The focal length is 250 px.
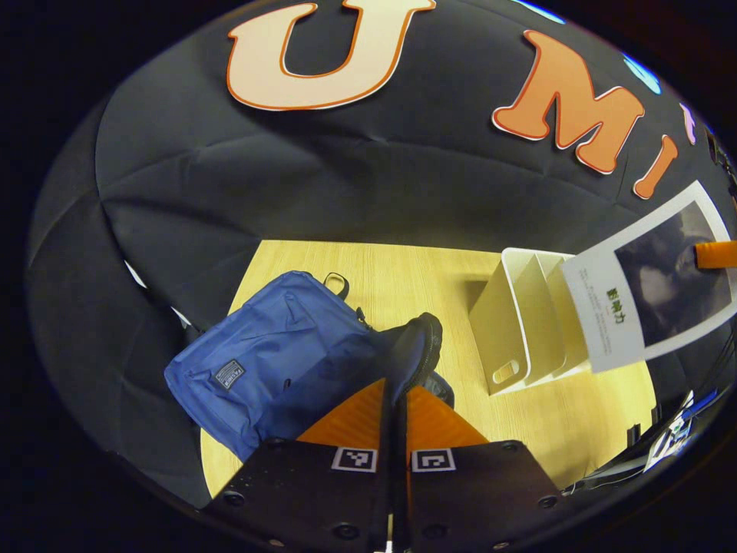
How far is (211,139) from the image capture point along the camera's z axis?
1.027ft

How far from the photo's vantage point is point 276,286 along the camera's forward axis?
0.364 m

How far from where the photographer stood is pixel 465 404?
0.368 meters

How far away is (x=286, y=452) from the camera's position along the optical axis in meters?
0.061

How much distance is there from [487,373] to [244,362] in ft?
1.382

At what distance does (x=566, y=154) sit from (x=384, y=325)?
1.856 feet

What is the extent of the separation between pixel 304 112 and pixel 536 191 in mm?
496

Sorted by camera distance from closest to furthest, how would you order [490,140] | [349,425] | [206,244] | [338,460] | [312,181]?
1. [338,460]
2. [349,425]
3. [490,140]
4. [312,181]
5. [206,244]

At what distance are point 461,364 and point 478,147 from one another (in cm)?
46.6

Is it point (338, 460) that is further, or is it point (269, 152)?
point (269, 152)

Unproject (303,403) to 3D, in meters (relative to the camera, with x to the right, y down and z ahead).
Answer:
(-0.086, 0.181, 0.266)

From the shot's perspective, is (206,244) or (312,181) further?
(206,244)

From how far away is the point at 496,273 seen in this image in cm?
40.0

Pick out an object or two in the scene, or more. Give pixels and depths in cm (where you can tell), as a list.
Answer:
- tabletop (406, 269): 59.9 cm
- blue schoolbag (269, 360): 30.4 cm
- bookshelf (521, 322)

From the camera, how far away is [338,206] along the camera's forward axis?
20.31 inches

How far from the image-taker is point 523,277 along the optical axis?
0.430 m

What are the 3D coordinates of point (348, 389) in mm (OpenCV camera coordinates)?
(-28, 161, 280)

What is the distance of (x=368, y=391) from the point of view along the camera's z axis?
12.1cm
